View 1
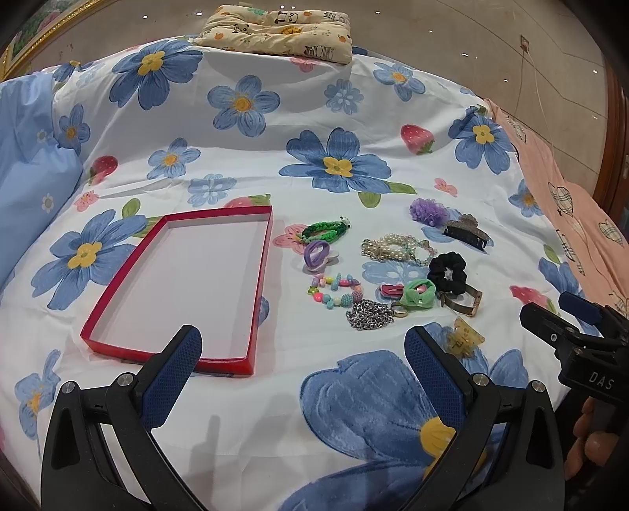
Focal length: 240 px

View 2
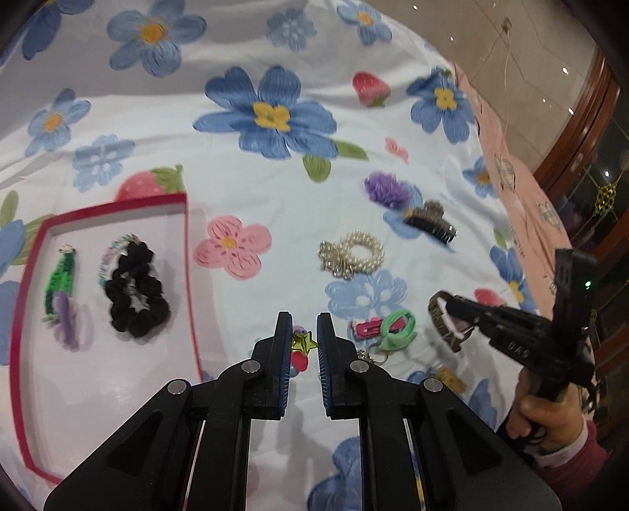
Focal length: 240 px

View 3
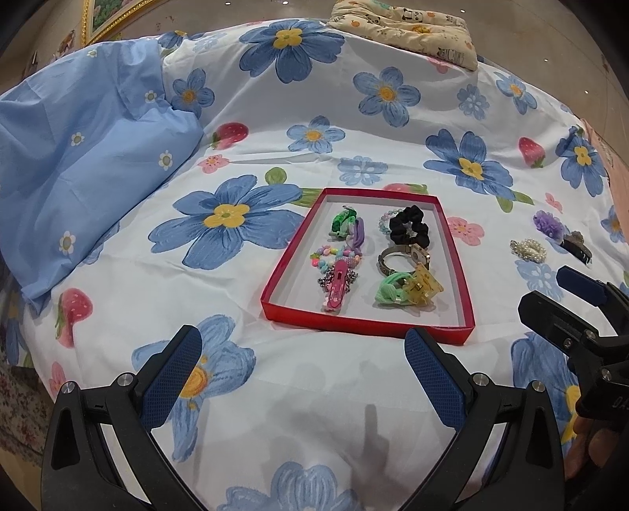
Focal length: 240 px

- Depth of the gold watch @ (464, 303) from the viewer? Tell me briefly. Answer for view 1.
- Estimated at 26.3 centimetres.
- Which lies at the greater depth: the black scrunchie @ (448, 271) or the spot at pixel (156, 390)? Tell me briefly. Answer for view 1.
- It's the black scrunchie @ (448, 271).
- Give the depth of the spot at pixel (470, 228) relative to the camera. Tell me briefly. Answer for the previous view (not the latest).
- Somewhere near 44.5 centimetres.
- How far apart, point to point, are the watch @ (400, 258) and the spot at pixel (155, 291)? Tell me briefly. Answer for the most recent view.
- Straight line: 32.2 centimetres.
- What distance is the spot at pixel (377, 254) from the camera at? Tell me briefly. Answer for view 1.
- Depth: 34.1 centimetres.
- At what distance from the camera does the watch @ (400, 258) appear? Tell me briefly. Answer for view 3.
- 30.2 centimetres from the camera.
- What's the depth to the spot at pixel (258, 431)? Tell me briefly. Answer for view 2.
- It's roughly 14.8 centimetres from the lens.
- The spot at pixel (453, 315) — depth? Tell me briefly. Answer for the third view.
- The camera is 21.8 centimetres from the spot at pixel (453, 315).
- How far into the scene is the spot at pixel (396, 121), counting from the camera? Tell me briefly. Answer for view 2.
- Somewhere near 52.8 centimetres.
